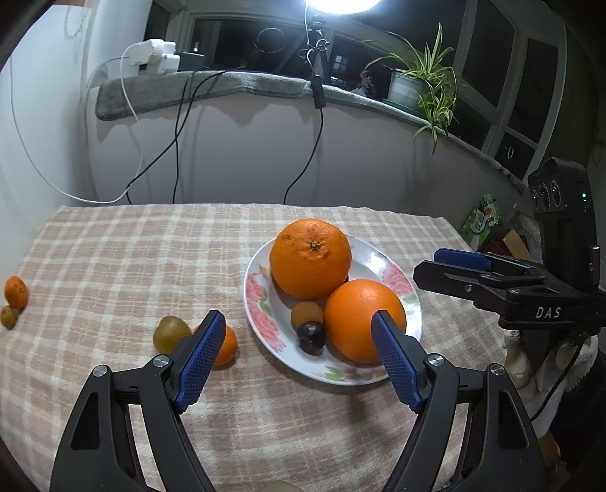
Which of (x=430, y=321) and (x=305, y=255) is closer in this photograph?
(x=305, y=255)

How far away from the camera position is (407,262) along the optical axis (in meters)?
0.33

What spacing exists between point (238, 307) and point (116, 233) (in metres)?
0.20

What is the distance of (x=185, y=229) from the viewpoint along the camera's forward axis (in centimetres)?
27.7

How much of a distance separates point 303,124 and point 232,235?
0.29 meters

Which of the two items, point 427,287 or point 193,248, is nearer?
point 427,287

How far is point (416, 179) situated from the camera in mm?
575

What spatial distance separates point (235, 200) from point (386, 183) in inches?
15.19

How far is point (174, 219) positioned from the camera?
283 millimetres

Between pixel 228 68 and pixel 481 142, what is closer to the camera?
pixel 228 68

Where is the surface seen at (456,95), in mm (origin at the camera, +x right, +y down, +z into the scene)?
(408, -405, 395)

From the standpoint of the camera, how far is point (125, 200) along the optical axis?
16.75 inches

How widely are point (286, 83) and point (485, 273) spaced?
431 mm

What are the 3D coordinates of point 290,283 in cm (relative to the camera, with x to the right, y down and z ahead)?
(-0.7, 2.7, 20.1)

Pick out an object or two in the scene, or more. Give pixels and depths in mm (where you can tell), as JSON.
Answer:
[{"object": "plate", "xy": [264, 322], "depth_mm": 182}, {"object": "small orange", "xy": [224, 346]}]

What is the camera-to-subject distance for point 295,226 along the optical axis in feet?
0.68

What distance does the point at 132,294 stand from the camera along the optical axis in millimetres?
192

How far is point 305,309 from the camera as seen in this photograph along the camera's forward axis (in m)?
0.20
